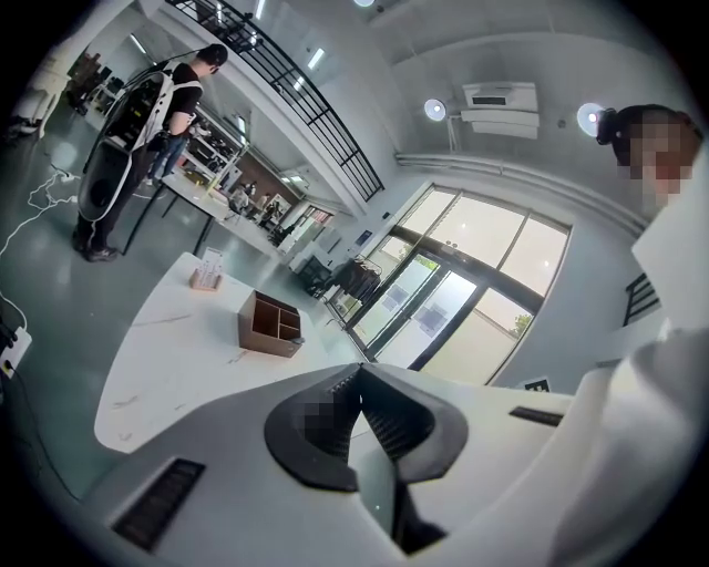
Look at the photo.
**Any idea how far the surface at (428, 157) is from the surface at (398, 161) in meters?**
1.07 m

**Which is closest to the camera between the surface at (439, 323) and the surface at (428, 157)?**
The surface at (439, 323)

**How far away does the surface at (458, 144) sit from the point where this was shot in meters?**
3.03 m

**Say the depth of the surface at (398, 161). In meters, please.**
4.38 m

